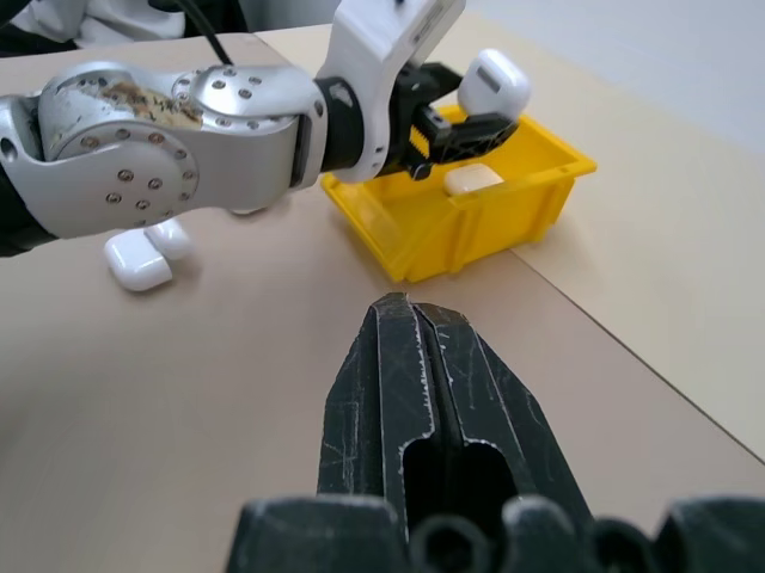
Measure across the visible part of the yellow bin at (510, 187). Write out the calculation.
Real size ≈ 18.2 cm
Edge pixels: (358, 233), (594, 163)
Apparent size = √((594 − 358)² + (233 − 163)²) = 246 px
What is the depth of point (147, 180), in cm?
19.7
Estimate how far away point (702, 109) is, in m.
0.58
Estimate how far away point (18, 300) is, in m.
0.29
